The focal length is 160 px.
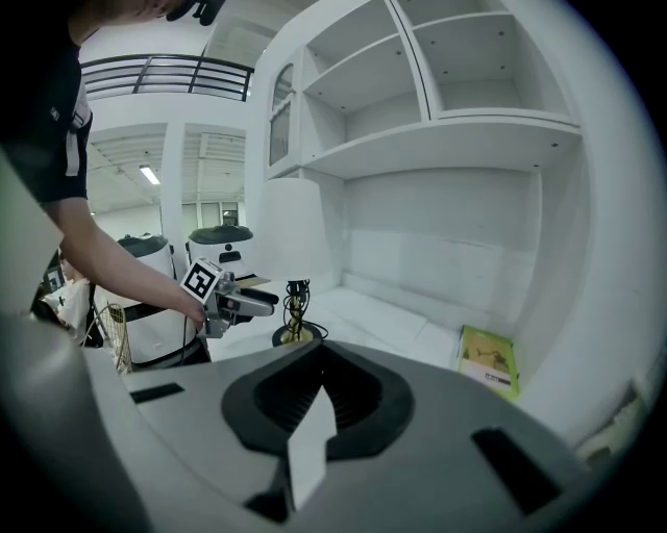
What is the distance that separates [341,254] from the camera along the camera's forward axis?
0.71 metres

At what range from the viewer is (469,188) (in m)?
0.34

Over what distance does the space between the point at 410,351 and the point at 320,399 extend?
251 millimetres

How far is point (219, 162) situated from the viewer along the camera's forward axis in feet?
7.19

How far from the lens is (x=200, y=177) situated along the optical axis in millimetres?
2449

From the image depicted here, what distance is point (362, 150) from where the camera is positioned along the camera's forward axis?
349 mm

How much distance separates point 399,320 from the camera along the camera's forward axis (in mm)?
476

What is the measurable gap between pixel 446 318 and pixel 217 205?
192.18 inches

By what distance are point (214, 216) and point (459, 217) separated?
4807mm

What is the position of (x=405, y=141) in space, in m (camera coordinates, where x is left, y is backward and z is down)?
(-0.165, -0.275, -0.273)

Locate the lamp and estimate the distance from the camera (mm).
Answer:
(294,251), 257 mm

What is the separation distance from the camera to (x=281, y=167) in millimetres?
528

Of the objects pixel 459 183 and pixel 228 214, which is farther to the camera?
pixel 228 214

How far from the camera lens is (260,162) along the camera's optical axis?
45.45 inches

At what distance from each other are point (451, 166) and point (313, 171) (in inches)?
17.83

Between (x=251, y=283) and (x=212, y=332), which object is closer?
(x=212, y=332)

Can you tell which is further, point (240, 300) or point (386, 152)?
point (386, 152)

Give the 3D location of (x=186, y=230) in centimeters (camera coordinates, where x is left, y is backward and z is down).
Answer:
(368.8, -312.1, -87.0)
